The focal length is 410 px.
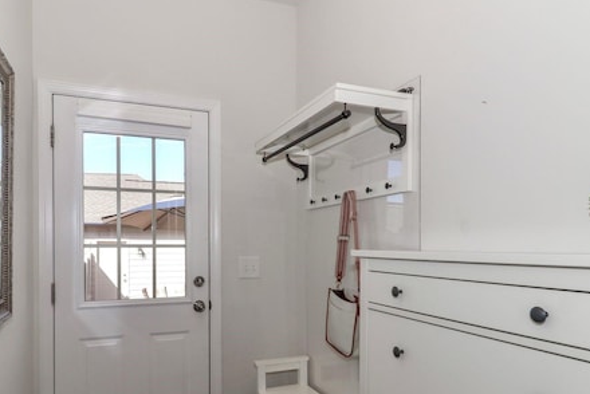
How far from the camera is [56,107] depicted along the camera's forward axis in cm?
200

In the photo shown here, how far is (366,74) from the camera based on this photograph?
196 cm

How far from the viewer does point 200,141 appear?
2316mm

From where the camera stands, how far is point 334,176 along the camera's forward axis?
2.14m

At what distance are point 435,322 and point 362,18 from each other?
1447 mm

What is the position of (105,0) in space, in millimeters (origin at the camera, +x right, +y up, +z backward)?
(-1008, 1034, -2143)

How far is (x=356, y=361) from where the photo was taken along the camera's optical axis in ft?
6.17

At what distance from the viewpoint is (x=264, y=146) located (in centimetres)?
208

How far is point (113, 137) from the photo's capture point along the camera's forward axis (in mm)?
2131

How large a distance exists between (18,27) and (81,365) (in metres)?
1.61

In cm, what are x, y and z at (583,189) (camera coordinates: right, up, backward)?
(69, 1, -109)

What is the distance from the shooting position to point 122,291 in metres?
2.07

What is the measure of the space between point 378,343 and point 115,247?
1439 mm

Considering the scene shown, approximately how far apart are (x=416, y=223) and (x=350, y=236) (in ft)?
1.40

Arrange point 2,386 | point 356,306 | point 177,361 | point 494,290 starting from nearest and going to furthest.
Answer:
point 494,290 < point 2,386 < point 356,306 < point 177,361

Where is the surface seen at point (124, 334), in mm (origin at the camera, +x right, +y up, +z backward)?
(-912, -732, -2038)

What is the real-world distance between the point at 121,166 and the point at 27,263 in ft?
2.21

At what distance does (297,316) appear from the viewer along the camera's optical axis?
247cm

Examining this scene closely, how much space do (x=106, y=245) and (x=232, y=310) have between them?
2.62 ft

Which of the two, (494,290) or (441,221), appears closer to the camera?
(494,290)

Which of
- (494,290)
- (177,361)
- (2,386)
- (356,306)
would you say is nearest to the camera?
(494,290)

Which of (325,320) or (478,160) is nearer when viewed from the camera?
(478,160)

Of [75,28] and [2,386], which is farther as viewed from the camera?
[75,28]
